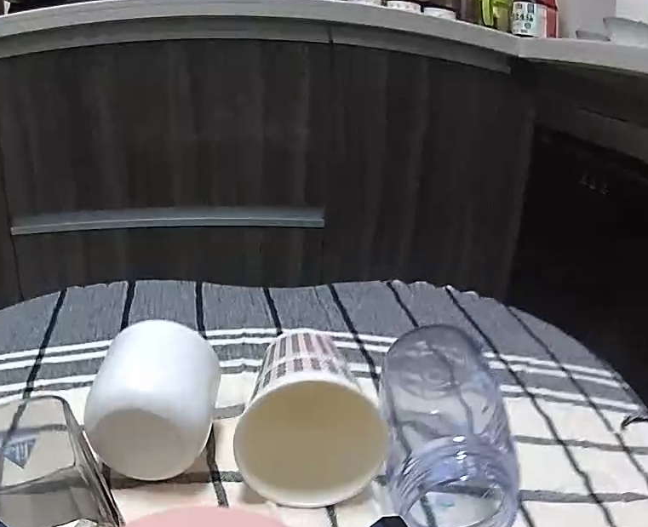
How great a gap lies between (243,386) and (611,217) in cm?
69.5

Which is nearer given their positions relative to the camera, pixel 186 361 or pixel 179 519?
pixel 179 519

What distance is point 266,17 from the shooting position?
840 mm

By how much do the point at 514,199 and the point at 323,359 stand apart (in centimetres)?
90.0

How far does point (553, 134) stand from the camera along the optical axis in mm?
906

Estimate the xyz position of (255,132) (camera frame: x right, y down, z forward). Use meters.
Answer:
(-0.111, -0.236, 0.912)

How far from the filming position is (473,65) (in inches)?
36.94

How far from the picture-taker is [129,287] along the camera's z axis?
474mm

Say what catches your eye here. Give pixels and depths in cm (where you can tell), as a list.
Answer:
- white cup (151, 398): 22.4 cm
- cream paper cup (309, 429): 23.5 cm
- counter (194, 10): 79.3 cm
- square clear glass (32, 489)
- dark appliance (645, 249)
- clear plastic cup (449, 436)

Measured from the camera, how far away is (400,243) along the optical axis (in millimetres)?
1041

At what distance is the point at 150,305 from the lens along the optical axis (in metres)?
0.443

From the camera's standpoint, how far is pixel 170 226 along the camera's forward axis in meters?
0.934

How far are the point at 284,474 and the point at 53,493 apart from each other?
11.5 centimetres

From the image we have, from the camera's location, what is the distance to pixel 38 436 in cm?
18.8

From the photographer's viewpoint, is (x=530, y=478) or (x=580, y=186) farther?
(x=580, y=186)

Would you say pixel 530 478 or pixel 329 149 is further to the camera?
pixel 329 149

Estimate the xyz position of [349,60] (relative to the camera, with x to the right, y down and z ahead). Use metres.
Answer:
(0.063, -0.368, 0.898)

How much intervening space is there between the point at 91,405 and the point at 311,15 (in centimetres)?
79.6
